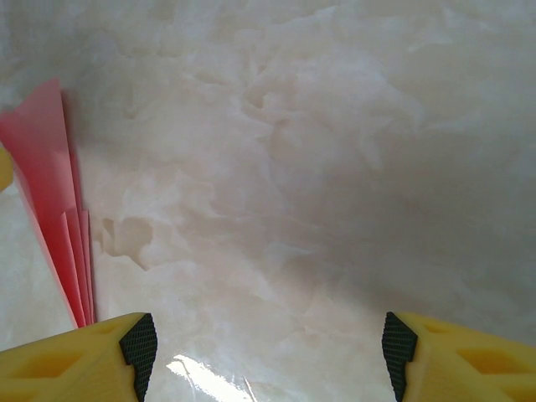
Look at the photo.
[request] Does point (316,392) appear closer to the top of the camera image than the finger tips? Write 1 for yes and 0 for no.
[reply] 0
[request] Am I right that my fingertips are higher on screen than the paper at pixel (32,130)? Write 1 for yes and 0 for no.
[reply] 0
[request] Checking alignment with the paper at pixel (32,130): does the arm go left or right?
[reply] left
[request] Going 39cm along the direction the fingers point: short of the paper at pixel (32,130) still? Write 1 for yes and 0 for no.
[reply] 0
